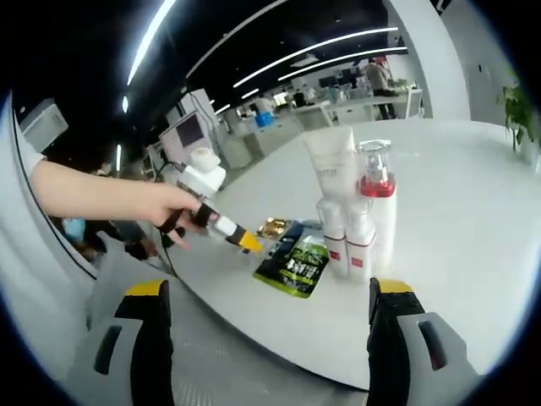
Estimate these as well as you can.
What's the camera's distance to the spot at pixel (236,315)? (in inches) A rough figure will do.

About 9 inches.

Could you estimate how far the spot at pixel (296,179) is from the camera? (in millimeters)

The camera is 567 millimeters from the spot at pixel (296,179).

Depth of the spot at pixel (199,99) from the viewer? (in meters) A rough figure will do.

Somewhere near 3.59 meters.

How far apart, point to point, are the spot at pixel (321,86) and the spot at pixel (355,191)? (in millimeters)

Looks like 4785 millimeters.

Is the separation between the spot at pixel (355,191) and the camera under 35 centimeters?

Yep

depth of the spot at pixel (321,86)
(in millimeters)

Depth: 3707 millimeters.

